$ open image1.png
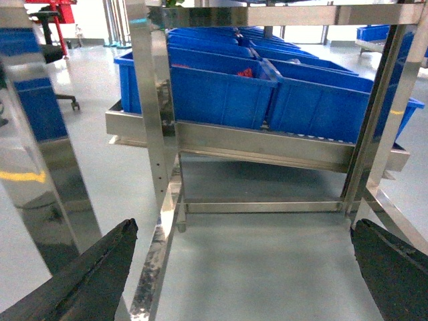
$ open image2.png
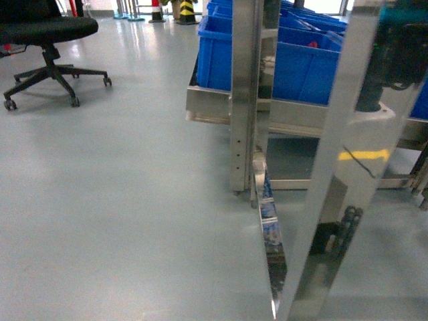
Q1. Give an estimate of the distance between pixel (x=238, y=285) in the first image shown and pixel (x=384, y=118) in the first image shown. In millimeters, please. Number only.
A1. 589

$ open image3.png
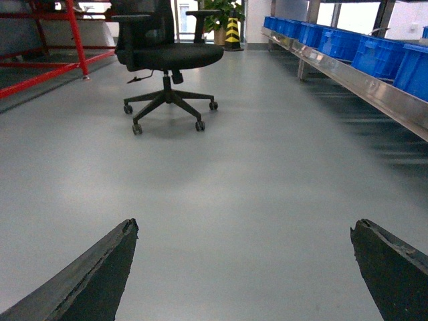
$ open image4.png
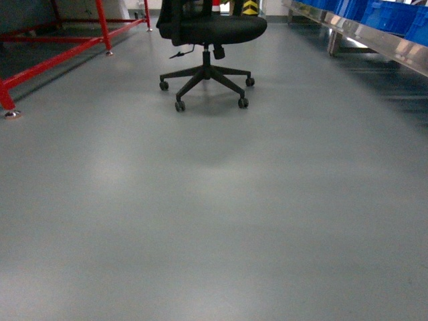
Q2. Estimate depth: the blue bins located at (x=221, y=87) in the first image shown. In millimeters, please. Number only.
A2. 797

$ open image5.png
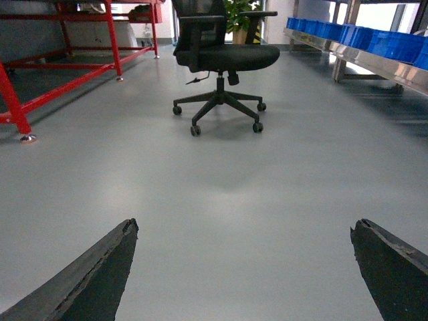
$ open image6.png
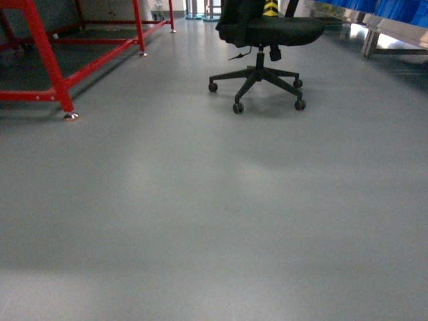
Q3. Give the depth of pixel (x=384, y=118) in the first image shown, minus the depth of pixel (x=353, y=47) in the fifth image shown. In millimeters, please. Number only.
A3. -1355

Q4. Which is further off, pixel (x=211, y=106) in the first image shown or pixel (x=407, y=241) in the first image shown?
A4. pixel (x=211, y=106) in the first image shown

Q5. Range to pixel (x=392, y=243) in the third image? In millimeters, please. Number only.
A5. 79

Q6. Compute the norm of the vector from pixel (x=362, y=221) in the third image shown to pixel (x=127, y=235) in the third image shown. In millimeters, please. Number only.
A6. 85

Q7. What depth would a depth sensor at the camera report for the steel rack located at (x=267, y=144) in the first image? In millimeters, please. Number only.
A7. 856

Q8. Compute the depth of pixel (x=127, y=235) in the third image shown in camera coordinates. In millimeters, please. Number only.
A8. 94

